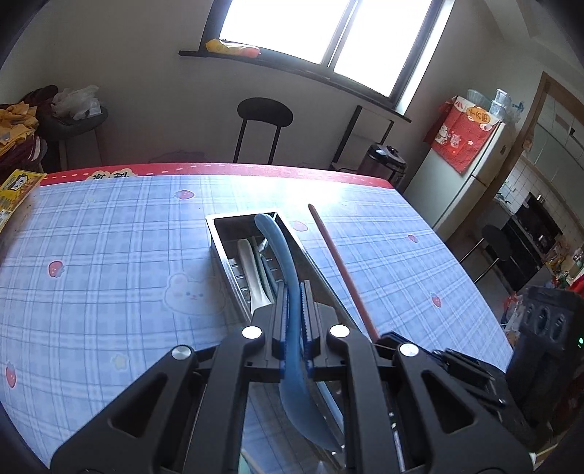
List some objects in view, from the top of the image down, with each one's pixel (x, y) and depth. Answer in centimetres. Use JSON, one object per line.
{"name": "yellow plastic bag", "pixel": [251, 49], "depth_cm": 74.7}
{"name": "black chair", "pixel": [272, 111], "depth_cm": 86.3}
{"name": "red cloth cover", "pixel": [467, 127], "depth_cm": 115.6}
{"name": "white refrigerator", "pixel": [444, 197], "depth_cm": 143.5}
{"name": "white spoon", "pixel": [259, 299], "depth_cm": 22.5}
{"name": "brown wooden chopstick", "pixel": [372, 332], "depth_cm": 23.7}

